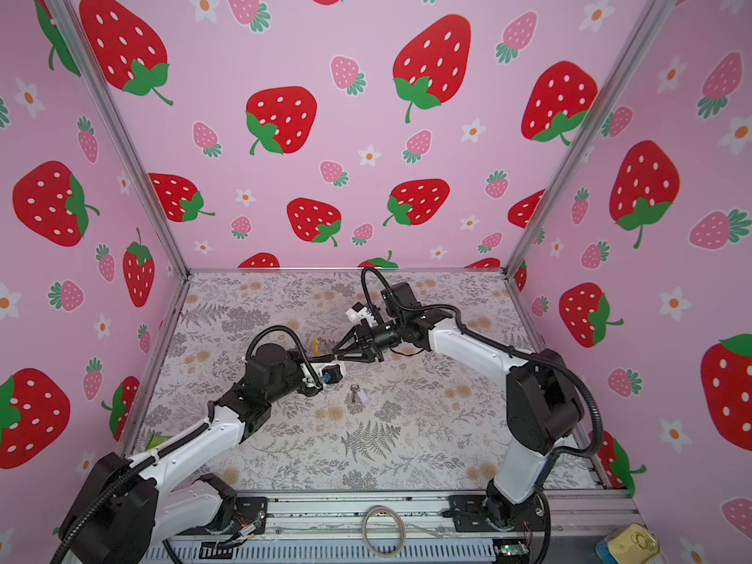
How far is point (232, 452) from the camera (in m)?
0.848
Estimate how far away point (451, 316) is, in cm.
66.8
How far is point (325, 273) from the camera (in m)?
1.244
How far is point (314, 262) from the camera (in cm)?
125.9
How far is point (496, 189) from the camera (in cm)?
103.9
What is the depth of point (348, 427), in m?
0.884
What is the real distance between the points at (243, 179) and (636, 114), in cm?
97.3
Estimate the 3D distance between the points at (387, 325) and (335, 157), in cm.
51.3
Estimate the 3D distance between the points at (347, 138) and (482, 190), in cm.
44.4
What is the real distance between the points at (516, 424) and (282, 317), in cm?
75.0
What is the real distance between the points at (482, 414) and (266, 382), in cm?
60.6
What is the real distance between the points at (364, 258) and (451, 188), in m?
0.366
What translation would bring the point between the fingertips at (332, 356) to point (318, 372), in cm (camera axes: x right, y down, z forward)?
-2.8, 1.2, -13.2
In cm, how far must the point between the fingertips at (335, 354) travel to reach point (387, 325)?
14.1
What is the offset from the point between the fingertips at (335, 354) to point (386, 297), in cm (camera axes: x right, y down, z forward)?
11.1, -13.3, -5.1
